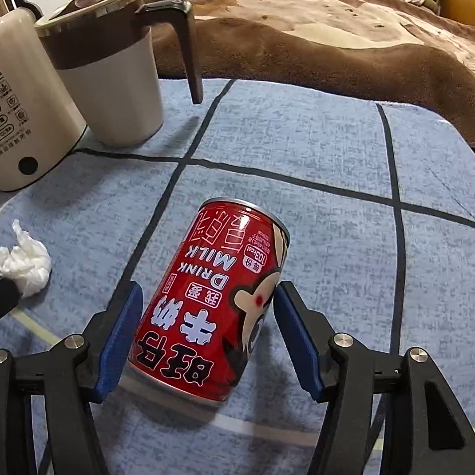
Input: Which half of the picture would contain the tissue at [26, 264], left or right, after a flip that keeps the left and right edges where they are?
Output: left
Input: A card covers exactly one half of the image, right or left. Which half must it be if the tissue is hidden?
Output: left
